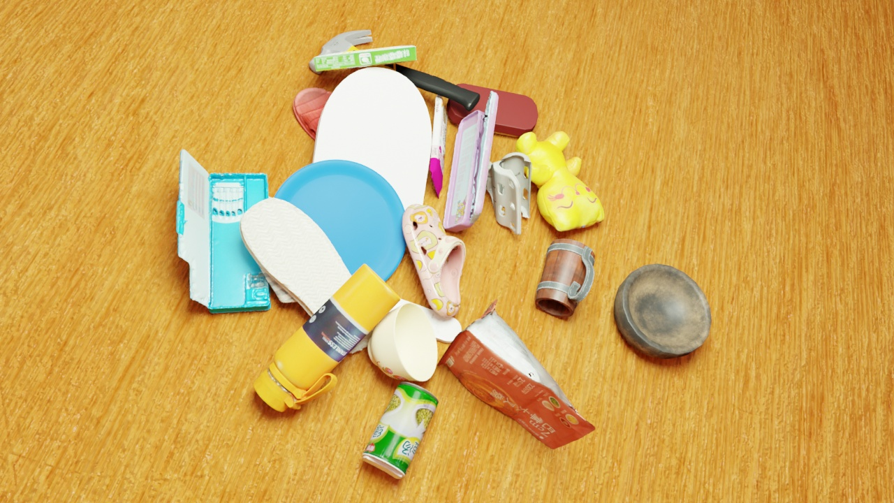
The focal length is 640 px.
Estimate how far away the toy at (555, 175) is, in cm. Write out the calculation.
Endpoints: (534, 133), (578, 229)
Actual span ≈ 19.0 cm
Span in the image = √((578 - 534)² + (229 - 133)²) = 106 px
Distance from the camera = focal length · actual span / span in the image = 640 · 19.0 / 106 = 114.7 cm
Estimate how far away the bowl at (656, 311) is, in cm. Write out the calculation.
Endpoints: (613, 312), (710, 312)
Actual span ≈ 16.5 cm
Span in the image = 710 - 613 = 97 px
Distance from the camera = focal length · actual span / span in the image = 640 · 16.5 / 97 = 108.9 cm
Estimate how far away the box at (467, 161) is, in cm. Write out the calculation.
Endpoints: (490, 91), (470, 226)
Actual span ≈ 22.9 cm
Span in the image = √((490 - 470)² + (226 - 91)²) = 136 px
Distance from the camera = focal length · actual span / span in the image = 640 · 22.9 / 136 = 107.8 cm
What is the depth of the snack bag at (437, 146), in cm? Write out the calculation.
Endpoints: (442, 98), (435, 192)
Actual span ≈ 16.9 cm
Span in the image = √((442 - 435)² + (192 - 98)²) = 94 px
Distance from the camera = focal length · actual span / span in the image = 640 · 16.9 / 94 = 115.1 cm
